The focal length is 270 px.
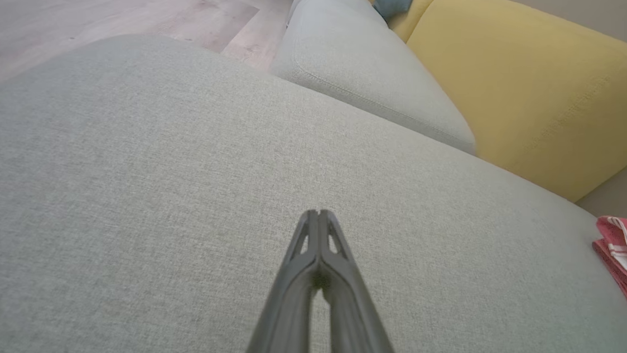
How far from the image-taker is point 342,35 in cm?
83.6

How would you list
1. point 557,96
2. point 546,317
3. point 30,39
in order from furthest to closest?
point 30,39 → point 557,96 → point 546,317

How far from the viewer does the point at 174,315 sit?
146 mm

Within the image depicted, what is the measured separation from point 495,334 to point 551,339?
75 mm

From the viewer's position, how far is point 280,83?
1.381ft

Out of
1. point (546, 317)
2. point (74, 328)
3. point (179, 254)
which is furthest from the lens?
point (546, 317)

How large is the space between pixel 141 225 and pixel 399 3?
1.91 meters

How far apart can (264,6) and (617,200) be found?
7.977 ft

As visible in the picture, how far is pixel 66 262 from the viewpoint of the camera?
14.4 centimetres

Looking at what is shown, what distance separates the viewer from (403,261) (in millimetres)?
228

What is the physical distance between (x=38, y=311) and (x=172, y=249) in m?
0.07

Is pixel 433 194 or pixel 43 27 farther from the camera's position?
pixel 43 27

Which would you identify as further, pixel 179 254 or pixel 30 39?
pixel 30 39

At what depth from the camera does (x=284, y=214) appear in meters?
0.22

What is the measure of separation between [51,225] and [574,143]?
900 millimetres

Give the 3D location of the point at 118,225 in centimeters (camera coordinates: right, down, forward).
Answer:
(-12.2, 3.1, 16.7)

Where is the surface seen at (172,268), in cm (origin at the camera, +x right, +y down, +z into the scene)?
(-8.6, 5.6, 16.2)

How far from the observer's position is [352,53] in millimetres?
734

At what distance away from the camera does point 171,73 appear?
318 mm

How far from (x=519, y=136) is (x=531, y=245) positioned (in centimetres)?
46.8

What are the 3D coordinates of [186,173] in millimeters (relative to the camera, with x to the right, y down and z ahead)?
(-99, -2, 213)

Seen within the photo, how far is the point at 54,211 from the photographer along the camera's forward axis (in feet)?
0.52

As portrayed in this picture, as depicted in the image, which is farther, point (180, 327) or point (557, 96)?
point (557, 96)
